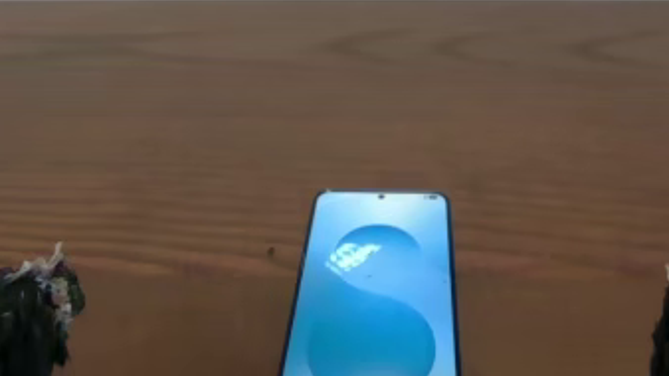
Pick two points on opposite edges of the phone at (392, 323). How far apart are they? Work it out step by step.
Real span ≈ 7.5 cm
Opposite edges: (289, 323), (456, 323)
Apparent span = 456 − 289 = 167 px
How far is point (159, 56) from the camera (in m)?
0.532
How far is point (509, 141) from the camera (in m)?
0.420
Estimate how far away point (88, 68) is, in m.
0.515
